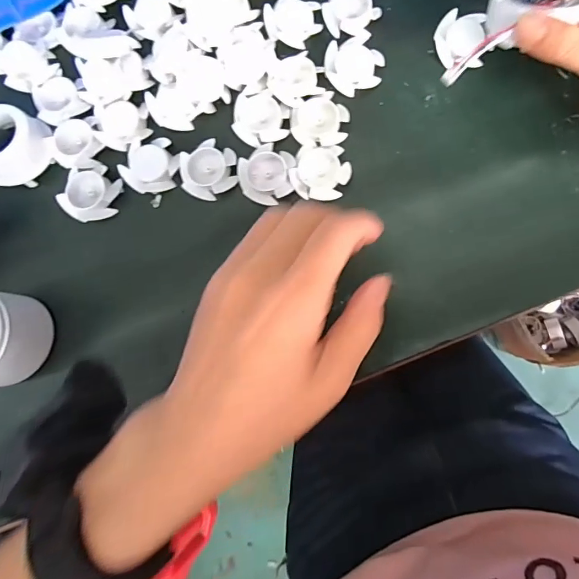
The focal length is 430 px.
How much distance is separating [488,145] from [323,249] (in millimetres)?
169

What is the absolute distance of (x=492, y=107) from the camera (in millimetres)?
270

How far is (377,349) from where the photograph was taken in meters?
0.274

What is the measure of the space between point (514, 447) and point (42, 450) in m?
0.402

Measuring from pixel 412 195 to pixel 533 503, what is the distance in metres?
0.308

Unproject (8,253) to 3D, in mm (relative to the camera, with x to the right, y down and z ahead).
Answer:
(-200, -31, 340)

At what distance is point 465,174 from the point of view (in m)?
0.270

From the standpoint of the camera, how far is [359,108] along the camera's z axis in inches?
11.47

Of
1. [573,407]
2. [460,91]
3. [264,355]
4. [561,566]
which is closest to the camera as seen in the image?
[264,355]

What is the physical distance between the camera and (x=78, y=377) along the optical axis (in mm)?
227

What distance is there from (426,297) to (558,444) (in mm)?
283

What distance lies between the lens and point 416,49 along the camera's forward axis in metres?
0.282

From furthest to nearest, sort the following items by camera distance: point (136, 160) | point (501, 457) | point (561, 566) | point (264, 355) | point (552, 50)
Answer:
point (501, 457)
point (136, 160)
point (561, 566)
point (552, 50)
point (264, 355)

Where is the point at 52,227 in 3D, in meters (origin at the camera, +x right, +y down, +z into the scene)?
(-0.167, -0.050, 0.331)

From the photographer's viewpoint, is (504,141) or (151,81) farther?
(151,81)

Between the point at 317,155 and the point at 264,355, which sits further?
the point at 317,155

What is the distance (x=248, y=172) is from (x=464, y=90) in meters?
0.164

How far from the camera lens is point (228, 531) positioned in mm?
1033

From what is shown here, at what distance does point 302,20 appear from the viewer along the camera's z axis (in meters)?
0.292

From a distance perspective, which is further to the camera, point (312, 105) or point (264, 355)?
point (312, 105)

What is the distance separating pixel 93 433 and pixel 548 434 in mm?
422

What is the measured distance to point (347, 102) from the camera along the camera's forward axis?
11.49 inches

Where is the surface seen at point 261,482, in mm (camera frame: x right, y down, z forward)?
(-49, 419, 1061)
